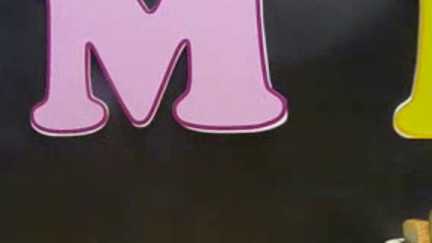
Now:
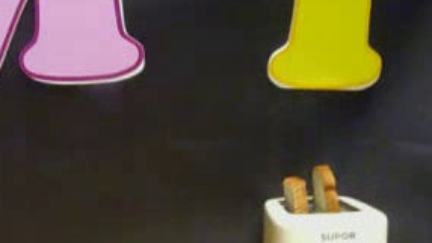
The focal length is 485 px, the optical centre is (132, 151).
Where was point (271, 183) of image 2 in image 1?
[392, 223]
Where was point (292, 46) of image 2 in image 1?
[414, 99]
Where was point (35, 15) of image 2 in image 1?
[187, 69]
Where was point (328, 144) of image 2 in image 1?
out of view
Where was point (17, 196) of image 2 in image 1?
[162, 233]
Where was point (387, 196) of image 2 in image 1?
out of view
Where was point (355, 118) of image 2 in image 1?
out of view
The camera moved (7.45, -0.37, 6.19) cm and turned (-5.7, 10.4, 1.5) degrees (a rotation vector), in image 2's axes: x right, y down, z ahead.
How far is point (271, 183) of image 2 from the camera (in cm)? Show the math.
In image 1: (392, 223)
Lens distortion: too large to triangulate
Depth ≈ 61.3 cm
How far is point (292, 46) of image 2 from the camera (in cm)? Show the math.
In image 1: (414, 99)
Lens distortion: too large to triangulate
Depth ≈ 56.0 cm
